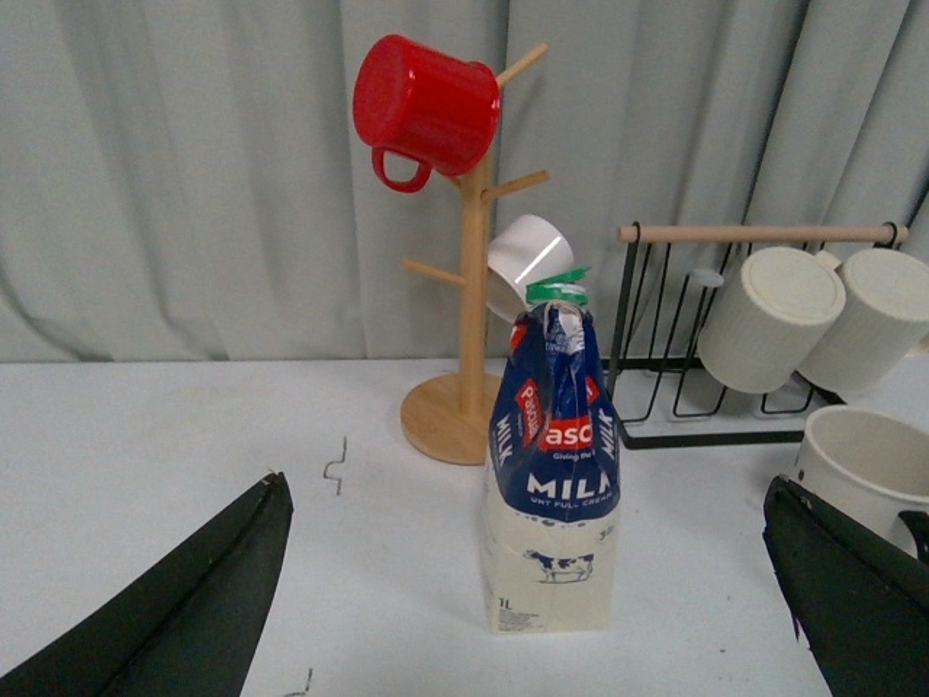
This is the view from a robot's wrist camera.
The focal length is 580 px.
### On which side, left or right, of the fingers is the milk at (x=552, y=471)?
right

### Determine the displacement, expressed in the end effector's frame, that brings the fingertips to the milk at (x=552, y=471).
3.2 cm to the right, 10.9 cm down, 12.8 cm forward

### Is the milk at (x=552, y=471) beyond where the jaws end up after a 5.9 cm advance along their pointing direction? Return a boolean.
True

